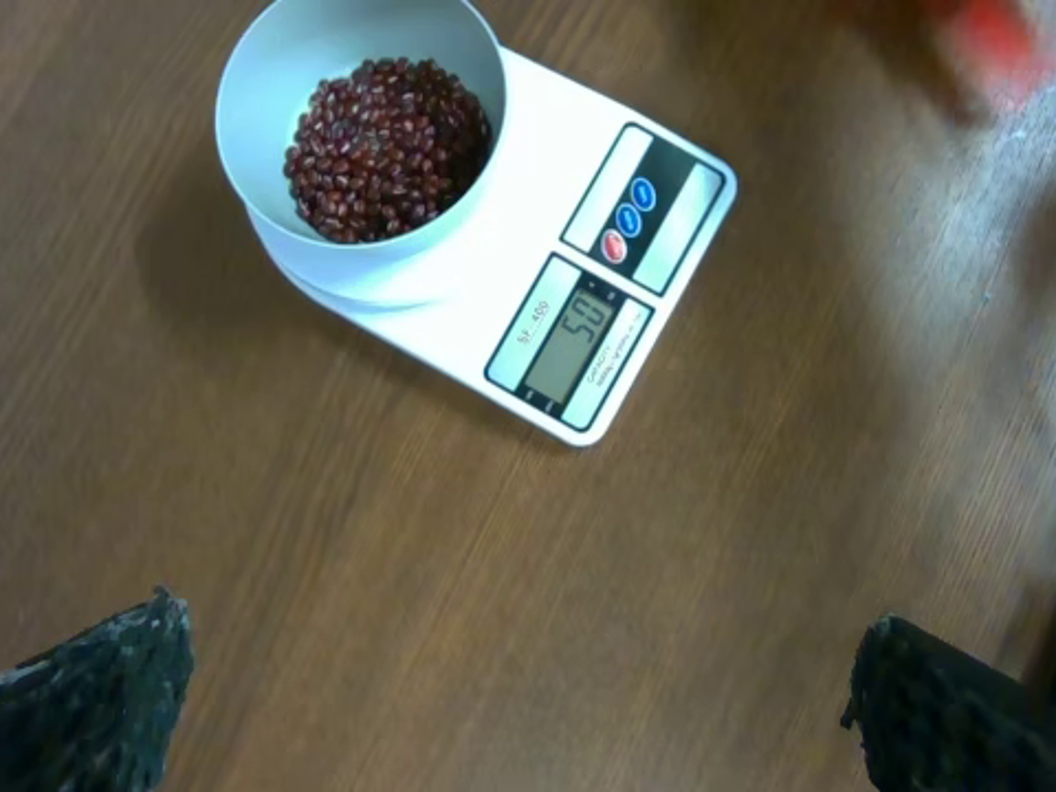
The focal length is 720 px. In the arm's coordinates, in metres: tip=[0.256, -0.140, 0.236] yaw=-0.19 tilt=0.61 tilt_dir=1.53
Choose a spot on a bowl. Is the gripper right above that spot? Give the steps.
Bowl: at (309, 40)
Going straight down, the gripper lands at: (586, 545)
Gap right in the image: about -0.118 m
Gap up in the image: about 0.220 m
Image right, in the arm's axes = (cos(yaw), sin(yaw)) = (cos(-0.19), sin(-0.19)) = (0.982, -0.189)
Image up, in the arm's axes = (-sin(yaw), cos(yaw)) = (0.189, 0.982)
Move = gap right * image right + gap up * image up = -0.118 * (0.982, -0.189) + 0.220 * (0.189, 0.982) = (-0.074, 0.238) m
Goal = tip + move = (0.256, -0.140) + (-0.074, 0.238) = (0.182, 0.098) m
Length of the move = sqrt((-0.074)^2 + 0.238^2) = 0.249 m
Lined up (within 0.02 m)? 0.249 >= 0.02, so no
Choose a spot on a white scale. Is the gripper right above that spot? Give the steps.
White scale: at (588, 232)
Going straight down, the gripper lands at: (586, 545)
Gap right in the image: about 0.001 m
Gap up in the image: about 0.147 m
Image right, in the arm's axes = (cos(yaw), sin(yaw)) = (cos(-0.19), sin(-0.19)) = (0.982, -0.189)
Image up, in the arm's axes = (-sin(yaw), cos(yaw)) = (0.189, 0.982)
Move = gap right * image right + gap up * image up = 0.001 * (0.982, -0.189) + 0.147 * (0.189, 0.982) = (0.029, 0.144) m
Goal = tip + move = (0.256, -0.140) + (0.029, 0.144) = (0.285, 0.004) m
Length of the move = sqrt(0.029^2 + 0.144^2) = 0.147 m
Lined up (within 0.02 m)? 0.147 >= 0.02, so no
